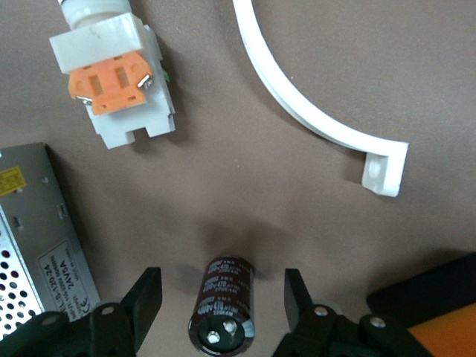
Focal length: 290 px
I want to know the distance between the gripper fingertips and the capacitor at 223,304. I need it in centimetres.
4.2 centimetres

